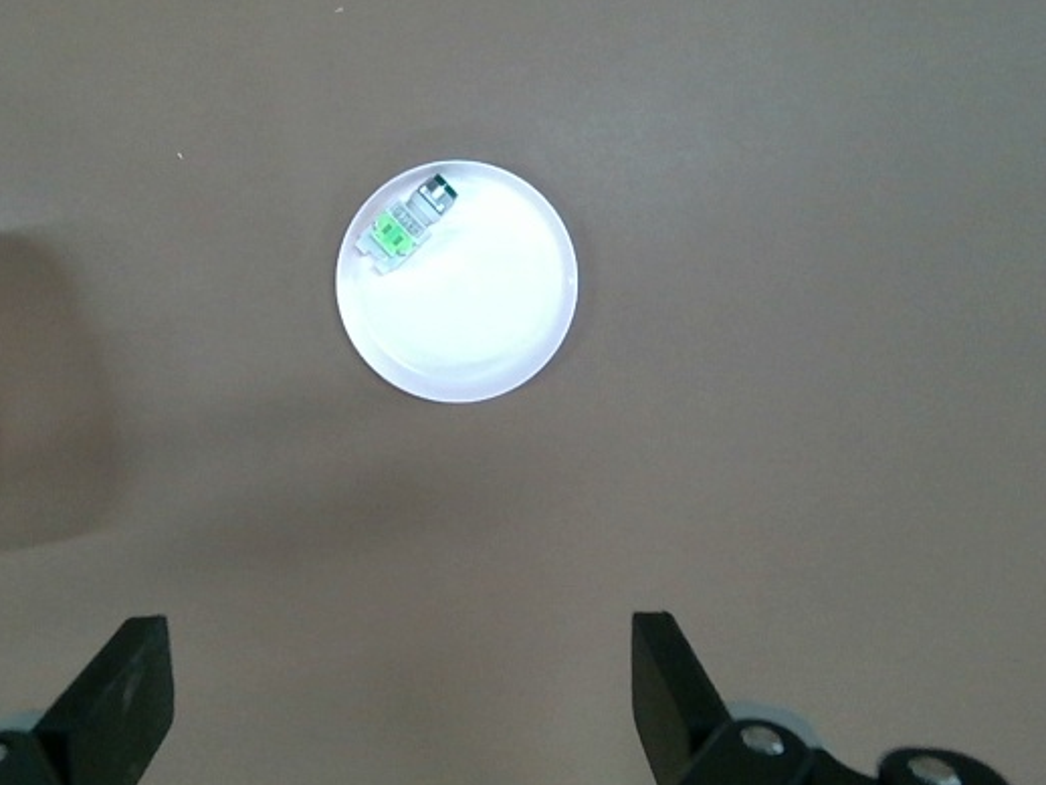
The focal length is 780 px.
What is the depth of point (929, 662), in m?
0.628
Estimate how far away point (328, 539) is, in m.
0.641
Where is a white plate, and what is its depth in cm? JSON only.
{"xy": [473, 313], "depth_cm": 61.2}
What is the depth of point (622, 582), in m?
0.633
